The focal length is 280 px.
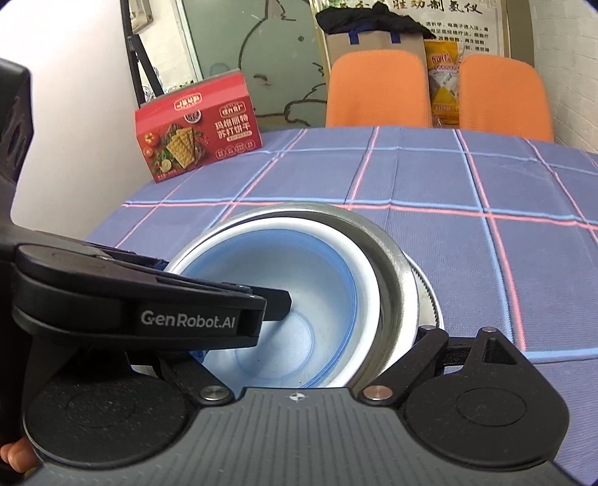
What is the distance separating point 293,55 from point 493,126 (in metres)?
1.081

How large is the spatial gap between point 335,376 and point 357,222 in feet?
0.279

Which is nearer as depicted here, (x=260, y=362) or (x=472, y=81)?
(x=260, y=362)

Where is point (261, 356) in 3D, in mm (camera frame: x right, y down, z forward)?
(-20, 60, 140)

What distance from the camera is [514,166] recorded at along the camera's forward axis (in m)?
0.304

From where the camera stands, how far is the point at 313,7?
1002 millimetres

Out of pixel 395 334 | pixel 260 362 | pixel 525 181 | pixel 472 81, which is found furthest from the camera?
pixel 472 81

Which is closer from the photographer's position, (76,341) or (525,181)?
(76,341)

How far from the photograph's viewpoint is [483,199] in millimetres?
265

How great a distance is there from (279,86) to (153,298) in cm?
162.4

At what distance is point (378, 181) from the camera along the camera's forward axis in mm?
331

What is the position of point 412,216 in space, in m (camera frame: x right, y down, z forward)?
(0.116, -0.028, 0.266)

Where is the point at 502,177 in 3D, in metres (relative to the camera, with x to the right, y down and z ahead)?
(0.272, -0.089, 0.292)

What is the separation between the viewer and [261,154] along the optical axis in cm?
47.8

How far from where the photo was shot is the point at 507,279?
180 millimetres

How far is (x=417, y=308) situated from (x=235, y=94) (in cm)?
47.9

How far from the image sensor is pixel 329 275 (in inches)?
5.54

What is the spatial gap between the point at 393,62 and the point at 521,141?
553mm

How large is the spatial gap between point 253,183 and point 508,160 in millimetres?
391

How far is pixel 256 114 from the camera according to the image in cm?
156.5

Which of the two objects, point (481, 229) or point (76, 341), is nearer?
point (76, 341)

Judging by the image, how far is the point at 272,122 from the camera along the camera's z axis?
5.153 feet

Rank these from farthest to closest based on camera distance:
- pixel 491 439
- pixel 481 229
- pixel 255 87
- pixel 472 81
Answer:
pixel 255 87
pixel 472 81
pixel 481 229
pixel 491 439
